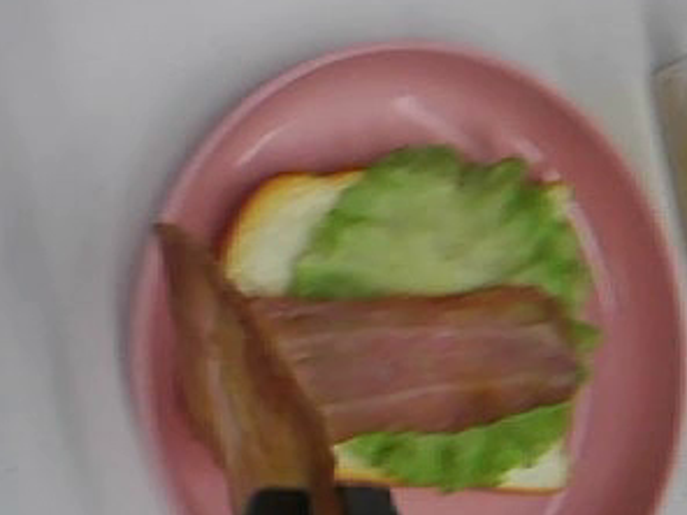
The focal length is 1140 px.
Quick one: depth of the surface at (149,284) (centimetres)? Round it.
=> Around 34 centimetres.
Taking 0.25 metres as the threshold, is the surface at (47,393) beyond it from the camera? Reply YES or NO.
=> YES.
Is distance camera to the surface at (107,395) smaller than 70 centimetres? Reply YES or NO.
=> YES.
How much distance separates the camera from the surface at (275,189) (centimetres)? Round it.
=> Around 37 centimetres.
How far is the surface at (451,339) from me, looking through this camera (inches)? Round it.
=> Around 15 inches.
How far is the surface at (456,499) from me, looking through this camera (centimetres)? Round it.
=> Around 40 centimetres.
